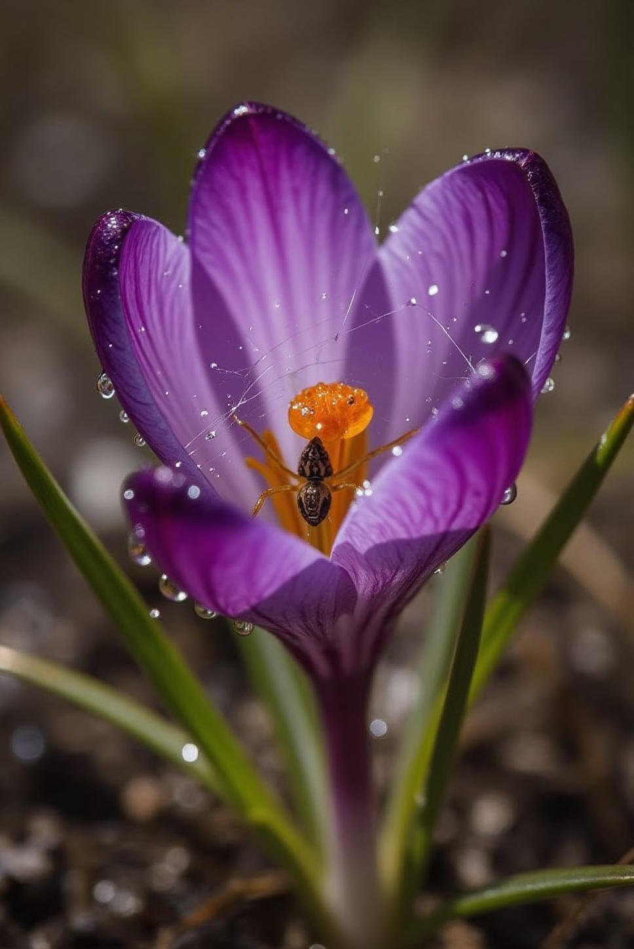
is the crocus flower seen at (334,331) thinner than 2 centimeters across no
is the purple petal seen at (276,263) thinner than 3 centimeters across yes
